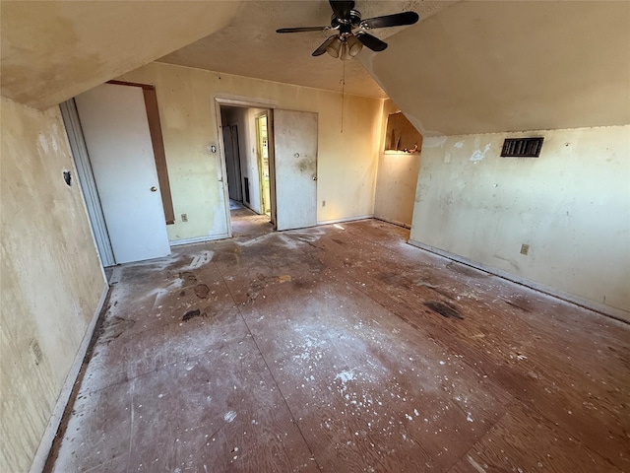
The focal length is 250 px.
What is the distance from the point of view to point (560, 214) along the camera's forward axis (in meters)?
2.38

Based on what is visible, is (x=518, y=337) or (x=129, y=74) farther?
(x=129, y=74)

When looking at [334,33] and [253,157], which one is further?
[253,157]

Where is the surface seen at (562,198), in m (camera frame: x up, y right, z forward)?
(0.36, 2.35, 2.35)

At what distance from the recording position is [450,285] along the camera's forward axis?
2.66 m

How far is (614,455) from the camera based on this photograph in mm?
1137

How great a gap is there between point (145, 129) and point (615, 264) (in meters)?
4.74

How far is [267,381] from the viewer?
1487mm

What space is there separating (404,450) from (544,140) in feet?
9.66

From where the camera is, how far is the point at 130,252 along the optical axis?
3033mm

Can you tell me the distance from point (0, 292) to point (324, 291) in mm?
2054

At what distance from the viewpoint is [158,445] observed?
1161 mm

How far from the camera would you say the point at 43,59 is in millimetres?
1209

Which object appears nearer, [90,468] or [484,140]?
[90,468]

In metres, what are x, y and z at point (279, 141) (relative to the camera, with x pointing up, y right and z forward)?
(1.56, -0.59, 4.07)

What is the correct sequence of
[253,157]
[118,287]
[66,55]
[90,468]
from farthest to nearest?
[253,157]
[118,287]
[66,55]
[90,468]

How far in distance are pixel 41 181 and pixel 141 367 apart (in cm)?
133

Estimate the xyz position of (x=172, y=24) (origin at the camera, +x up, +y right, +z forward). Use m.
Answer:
(1.42, -0.95, 1.66)

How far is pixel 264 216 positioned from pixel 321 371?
4.26 m

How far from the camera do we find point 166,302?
228cm

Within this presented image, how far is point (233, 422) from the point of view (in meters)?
1.27

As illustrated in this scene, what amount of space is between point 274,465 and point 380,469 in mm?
465

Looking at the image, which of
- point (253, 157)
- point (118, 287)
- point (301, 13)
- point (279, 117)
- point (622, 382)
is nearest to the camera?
point (622, 382)
